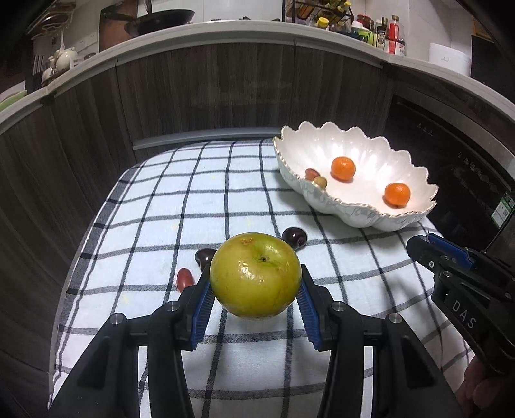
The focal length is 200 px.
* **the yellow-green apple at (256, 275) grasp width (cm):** 4
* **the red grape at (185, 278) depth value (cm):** 18
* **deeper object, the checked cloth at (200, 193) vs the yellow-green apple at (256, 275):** checked cloth
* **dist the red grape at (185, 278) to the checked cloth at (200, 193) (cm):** 15
